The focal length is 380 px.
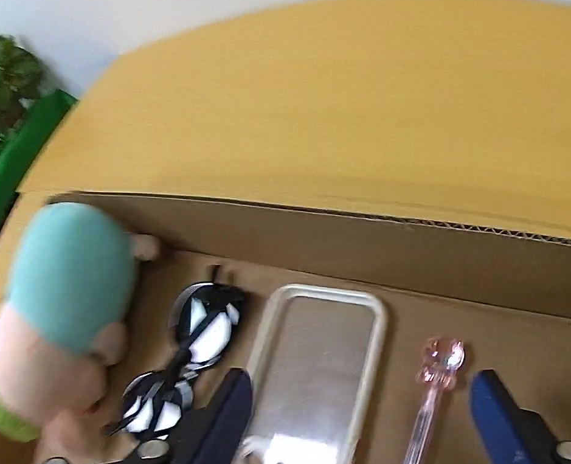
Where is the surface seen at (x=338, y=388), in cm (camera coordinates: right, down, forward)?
(2.8, 8.8, 19.8)

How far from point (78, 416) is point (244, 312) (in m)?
0.145

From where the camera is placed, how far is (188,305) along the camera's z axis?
25.3 centimetres

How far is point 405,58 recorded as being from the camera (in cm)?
35.8

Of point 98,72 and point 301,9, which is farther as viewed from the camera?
point 98,72

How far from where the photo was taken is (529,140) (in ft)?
0.811

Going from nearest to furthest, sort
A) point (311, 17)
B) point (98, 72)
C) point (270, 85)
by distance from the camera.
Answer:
point (270, 85), point (311, 17), point (98, 72)

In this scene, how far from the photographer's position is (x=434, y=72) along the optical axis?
329mm

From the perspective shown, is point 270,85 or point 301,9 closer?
point 270,85

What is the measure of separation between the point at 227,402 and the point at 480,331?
15.3 cm

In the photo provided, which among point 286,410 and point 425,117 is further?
point 425,117

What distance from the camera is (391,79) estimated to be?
343 millimetres

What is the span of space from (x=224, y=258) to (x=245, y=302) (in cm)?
4.7

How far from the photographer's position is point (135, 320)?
0.935ft

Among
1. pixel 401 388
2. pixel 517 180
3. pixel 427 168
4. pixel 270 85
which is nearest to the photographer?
pixel 401 388

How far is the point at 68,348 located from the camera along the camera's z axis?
19.6 centimetres

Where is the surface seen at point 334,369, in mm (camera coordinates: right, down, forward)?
(27, 79, 205)

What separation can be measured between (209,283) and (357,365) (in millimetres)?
118

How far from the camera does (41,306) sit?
194 millimetres

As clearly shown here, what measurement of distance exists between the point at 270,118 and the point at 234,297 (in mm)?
207

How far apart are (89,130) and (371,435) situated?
65.1 cm

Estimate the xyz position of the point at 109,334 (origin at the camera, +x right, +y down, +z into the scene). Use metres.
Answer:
(-0.117, 0.062, 0.218)

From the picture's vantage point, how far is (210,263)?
0.282 m
